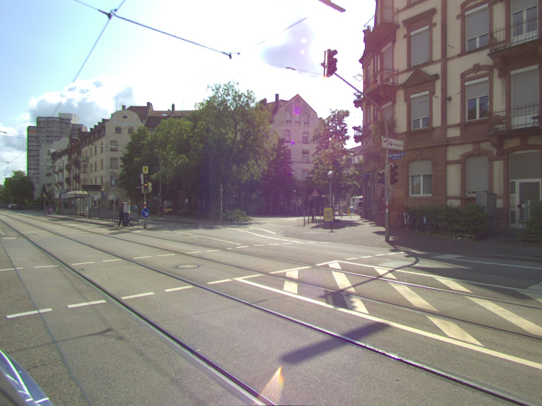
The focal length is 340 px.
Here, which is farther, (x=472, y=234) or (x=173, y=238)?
(x=173, y=238)

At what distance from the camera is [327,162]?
26776 mm

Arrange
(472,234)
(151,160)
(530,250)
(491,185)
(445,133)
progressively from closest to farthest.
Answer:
(530,250) → (472,234) → (491,185) → (445,133) → (151,160)

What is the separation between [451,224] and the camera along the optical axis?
1447 centimetres

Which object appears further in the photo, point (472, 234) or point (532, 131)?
point (532, 131)

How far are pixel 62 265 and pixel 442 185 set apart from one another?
1735 cm

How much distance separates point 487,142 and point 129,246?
16.9m

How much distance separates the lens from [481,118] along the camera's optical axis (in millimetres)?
16419

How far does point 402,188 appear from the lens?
19.6 m

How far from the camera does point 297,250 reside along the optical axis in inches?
425

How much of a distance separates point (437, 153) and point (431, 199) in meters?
2.48

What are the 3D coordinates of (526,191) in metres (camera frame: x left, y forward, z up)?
(-11.91, 15.33, 0.52)

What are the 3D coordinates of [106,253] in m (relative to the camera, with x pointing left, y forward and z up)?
(4.99, 10.45, -1.49)

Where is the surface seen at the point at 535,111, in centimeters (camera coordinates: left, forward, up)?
(-1212, 1503, 407)

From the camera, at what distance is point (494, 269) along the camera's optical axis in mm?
7422

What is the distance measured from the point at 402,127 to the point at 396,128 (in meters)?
0.43

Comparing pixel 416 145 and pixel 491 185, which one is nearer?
pixel 491 185

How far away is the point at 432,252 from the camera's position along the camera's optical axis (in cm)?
1069

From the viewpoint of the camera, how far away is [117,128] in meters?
69.2

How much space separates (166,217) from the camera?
4060 cm

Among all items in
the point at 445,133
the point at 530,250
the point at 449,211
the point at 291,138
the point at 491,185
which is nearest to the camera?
the point at 530,250

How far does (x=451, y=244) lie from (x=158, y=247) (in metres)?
10.5

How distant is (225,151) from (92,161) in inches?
2286
